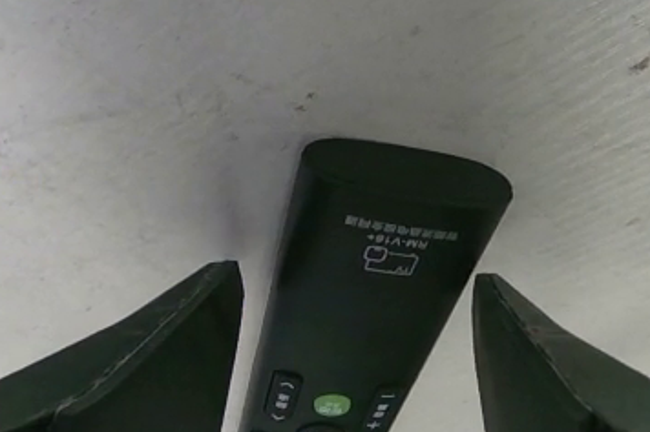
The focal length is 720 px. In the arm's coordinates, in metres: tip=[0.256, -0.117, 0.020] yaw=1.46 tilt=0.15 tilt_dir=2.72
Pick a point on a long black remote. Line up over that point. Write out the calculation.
Long black remote: pixel (391, 223)
Spot straight below the gripper: (353, 285)
Error right in the image ~ 0.008 m
Error up in the image ~ 0.023 m
Image right, in the arm's axes = (cos(yaw), sin(yaw)) = (cos(1.46), sin(1.46)) = (0.111, 0.994)
Image up, in the arm's axes = (-sin(yaw), cos(yaw)) = (-0.994, 0.111)
Move = error right * image right + error up * image up = 0.008 * (0.111, 0.994) + 0.023 * (-0.994, 0.111) = (-0.022, 0.011) m
New position = tip + move = (0.256, -0.117) + (-0.022, 0.011) = (0.234, -0.106) m
Distance to move = sqrt((-0.022)**2 + 0.011**2) = 0.025 m
Lined up to begin with (within 0.02 m)? 0.025 >= 0.02, so no
